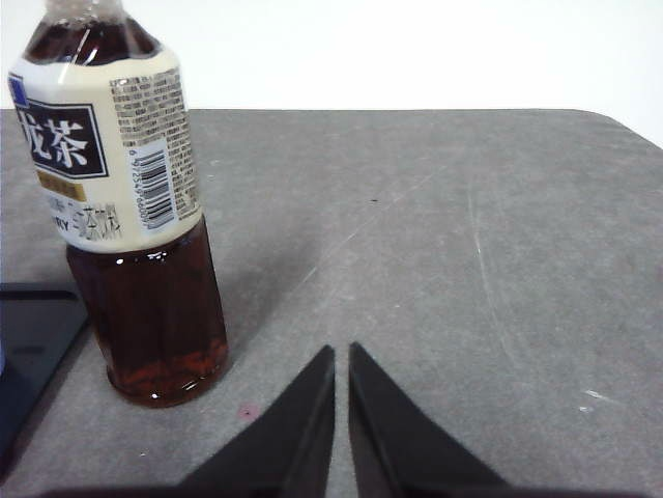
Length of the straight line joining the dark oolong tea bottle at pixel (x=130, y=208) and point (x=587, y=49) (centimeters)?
About 67.3 centimeters.

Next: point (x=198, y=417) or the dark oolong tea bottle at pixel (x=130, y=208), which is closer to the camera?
The dark oolong tea bottle at pixel (x=130, y=208).

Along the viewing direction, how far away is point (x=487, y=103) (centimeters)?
About 68.2 centimeters.

